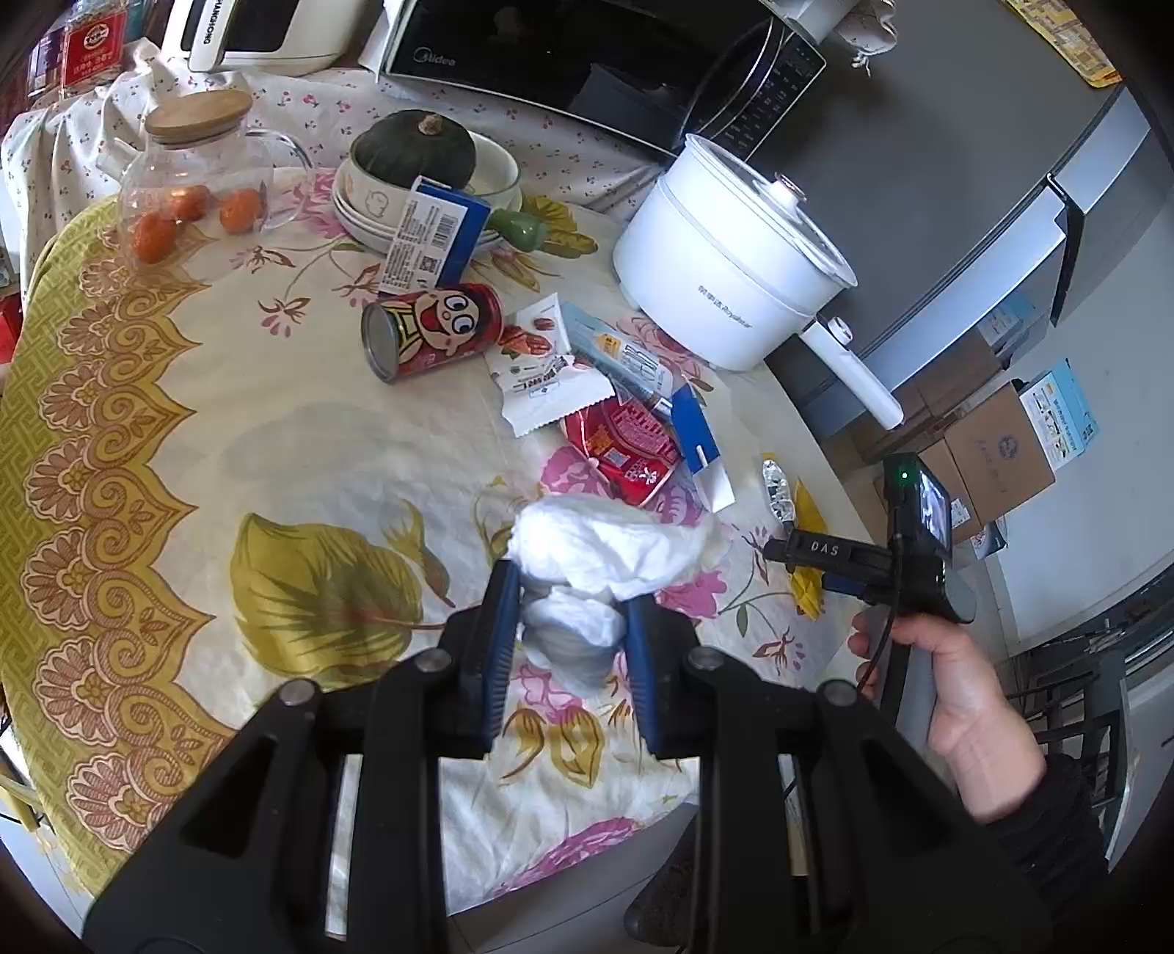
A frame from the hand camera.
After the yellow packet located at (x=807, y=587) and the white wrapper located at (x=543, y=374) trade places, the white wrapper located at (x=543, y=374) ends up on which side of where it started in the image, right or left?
right
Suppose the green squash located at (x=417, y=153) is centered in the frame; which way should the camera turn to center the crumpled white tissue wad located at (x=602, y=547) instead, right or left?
right
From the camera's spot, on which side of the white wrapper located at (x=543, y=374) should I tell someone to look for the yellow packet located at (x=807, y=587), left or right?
right
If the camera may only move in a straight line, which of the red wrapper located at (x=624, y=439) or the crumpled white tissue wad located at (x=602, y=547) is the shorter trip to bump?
the crumpled white tissue wad
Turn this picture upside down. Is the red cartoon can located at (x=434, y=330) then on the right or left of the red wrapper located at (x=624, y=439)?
right
